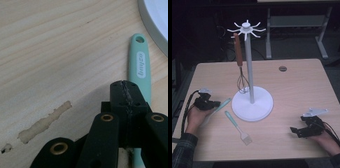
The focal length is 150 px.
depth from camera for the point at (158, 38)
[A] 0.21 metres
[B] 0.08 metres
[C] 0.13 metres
C

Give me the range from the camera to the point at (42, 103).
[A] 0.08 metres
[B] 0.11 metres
B

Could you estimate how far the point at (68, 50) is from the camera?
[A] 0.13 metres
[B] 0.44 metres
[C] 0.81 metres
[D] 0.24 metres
A

